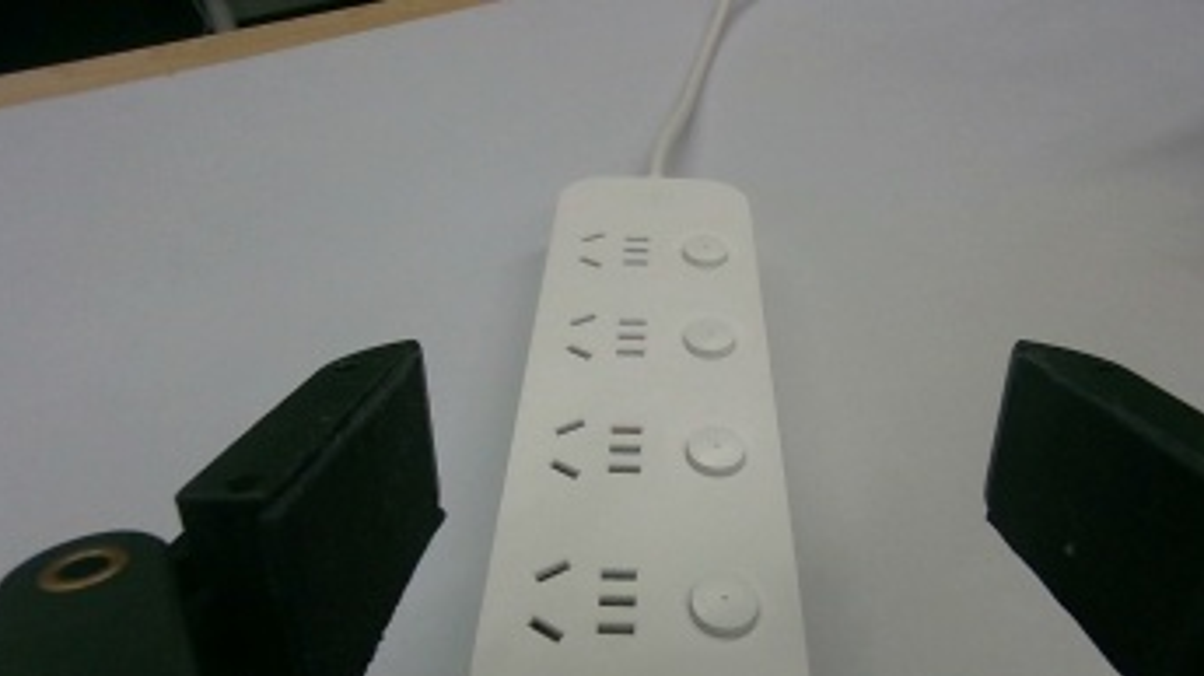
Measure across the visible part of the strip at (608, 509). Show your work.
True span: about 6.9 cm
Edge pixels: (499, 524), (787, 487)
Apparent span = sqrt((787 - 499)^2 + (524 - 487)^2) = 290 px
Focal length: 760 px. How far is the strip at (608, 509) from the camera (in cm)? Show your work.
Depth = focal length * true span / apparent span = 760 * 6.9 / 290 = 18.1 cm
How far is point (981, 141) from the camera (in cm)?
37.2
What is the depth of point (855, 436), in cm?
23.7
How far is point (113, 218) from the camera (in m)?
0.31
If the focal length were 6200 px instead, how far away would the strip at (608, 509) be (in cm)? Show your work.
Depth = focal length * true span / apparent span = 6200 * 6.9 / 290 = 147.5 cm
